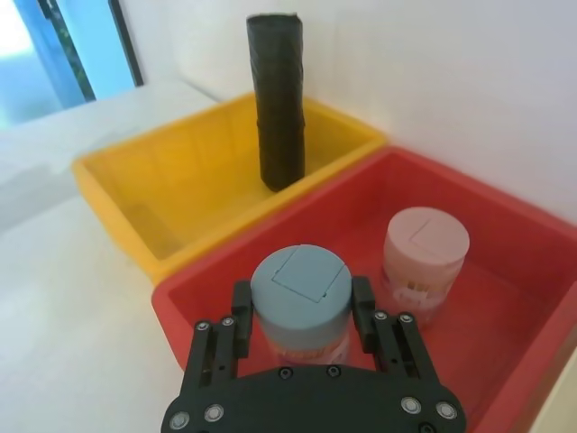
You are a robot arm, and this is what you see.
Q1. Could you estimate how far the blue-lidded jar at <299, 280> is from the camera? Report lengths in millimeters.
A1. 167 mm

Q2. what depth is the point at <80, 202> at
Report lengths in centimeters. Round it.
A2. 38 cm

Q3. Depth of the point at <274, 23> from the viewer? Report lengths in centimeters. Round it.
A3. 27 cm

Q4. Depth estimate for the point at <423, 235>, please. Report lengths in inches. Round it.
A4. 9 in

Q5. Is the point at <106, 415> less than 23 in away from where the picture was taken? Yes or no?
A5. yes

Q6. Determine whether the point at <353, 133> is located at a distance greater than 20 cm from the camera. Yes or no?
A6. yes

